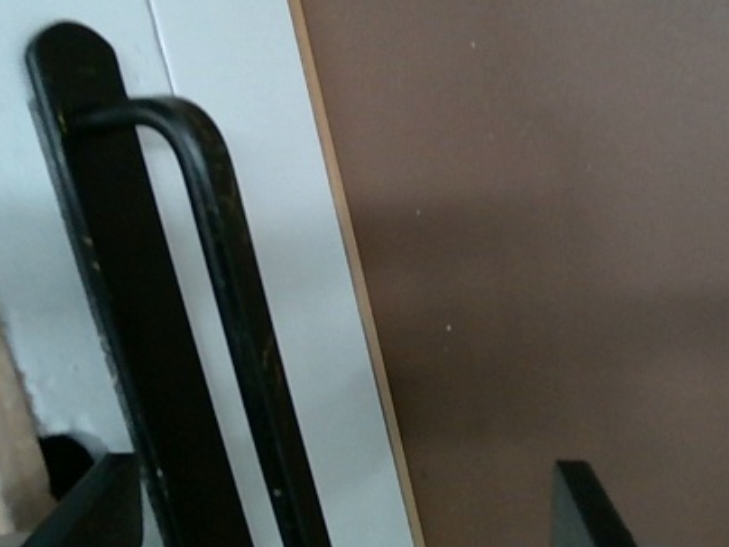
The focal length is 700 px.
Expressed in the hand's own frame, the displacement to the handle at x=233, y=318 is 2.7 centimetres to the left, 4.3 centimetres up and 0.3 centimetres forward.
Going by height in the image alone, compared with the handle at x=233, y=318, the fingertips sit lower.
